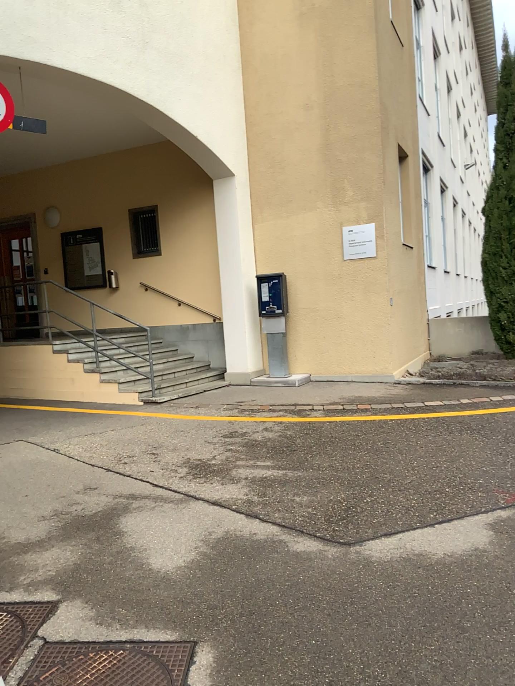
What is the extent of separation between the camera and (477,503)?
3.84m

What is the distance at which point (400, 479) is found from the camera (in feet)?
14.2

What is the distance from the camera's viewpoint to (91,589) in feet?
9.79

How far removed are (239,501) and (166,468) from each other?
3.19ft

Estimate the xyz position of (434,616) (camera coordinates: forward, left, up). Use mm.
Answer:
(2604, -813, -1284)

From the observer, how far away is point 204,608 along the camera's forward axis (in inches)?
108

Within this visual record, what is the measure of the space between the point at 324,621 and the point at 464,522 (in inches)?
56.0

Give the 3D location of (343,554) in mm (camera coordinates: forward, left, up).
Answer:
(3252, -496, -1251)

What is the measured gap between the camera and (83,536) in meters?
3.64

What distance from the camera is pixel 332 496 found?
162 inches

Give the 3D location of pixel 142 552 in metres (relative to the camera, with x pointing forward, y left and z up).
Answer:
(3.38, 0.68, -1.28)

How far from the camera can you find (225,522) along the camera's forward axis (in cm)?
375

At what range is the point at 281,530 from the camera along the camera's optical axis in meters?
3.61

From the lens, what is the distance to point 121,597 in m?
2.89
